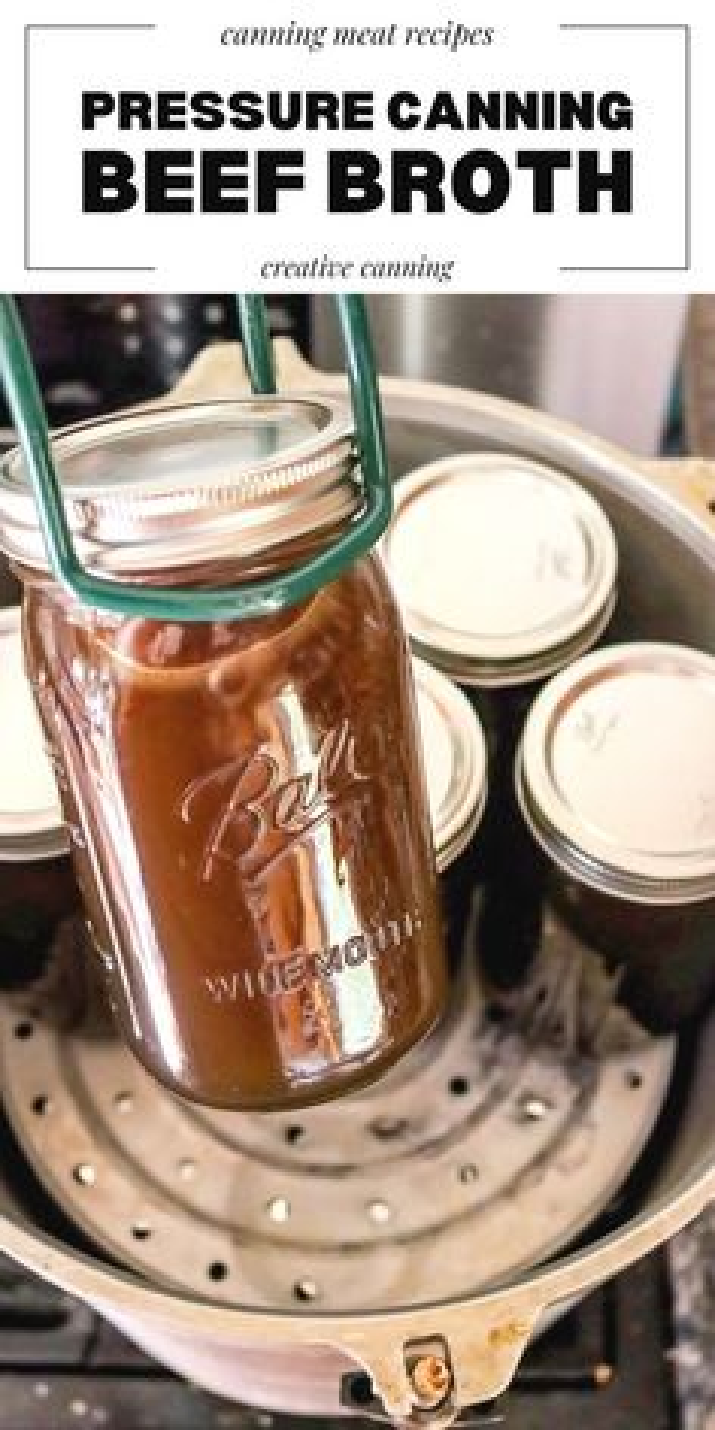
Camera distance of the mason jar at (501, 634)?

91.4 centimetres from the camera.

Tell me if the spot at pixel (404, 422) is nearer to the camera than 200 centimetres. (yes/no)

Yes.

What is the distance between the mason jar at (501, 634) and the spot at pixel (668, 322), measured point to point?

Around 25.5 centimetres, point to point.

